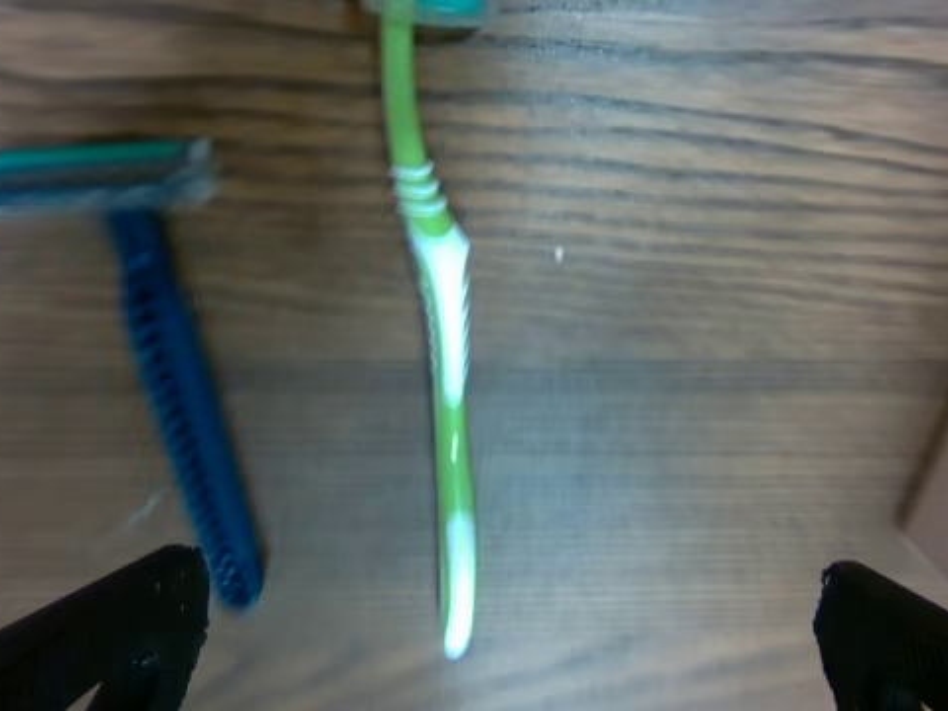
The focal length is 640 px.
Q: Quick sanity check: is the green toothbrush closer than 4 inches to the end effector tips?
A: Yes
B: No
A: A
